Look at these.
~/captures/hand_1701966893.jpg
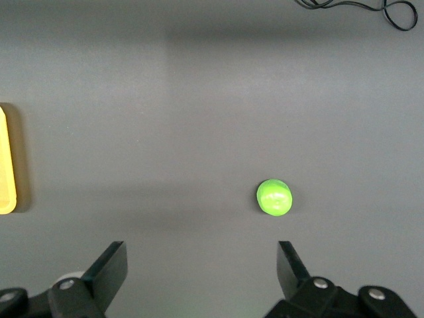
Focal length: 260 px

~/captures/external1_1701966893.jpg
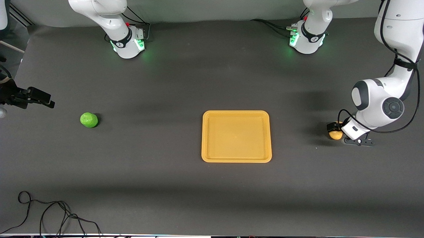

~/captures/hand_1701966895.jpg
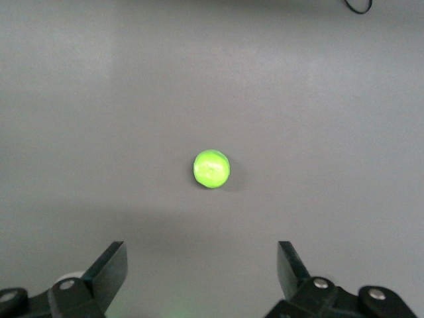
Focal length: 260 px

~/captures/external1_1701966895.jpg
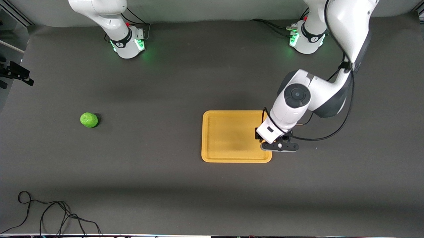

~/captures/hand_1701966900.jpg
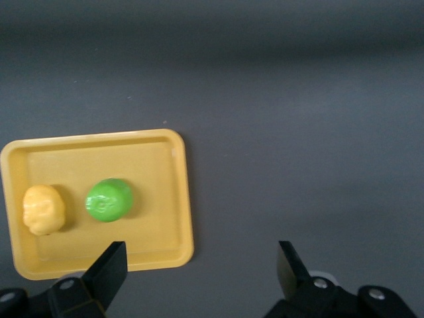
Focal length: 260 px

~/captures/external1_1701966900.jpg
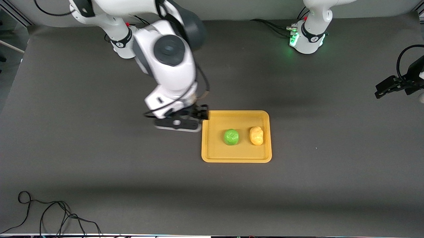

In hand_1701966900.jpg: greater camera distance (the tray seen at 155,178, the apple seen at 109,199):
the tray
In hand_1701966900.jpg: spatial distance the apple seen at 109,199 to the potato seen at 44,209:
119 mm
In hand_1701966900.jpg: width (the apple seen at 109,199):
81 mm
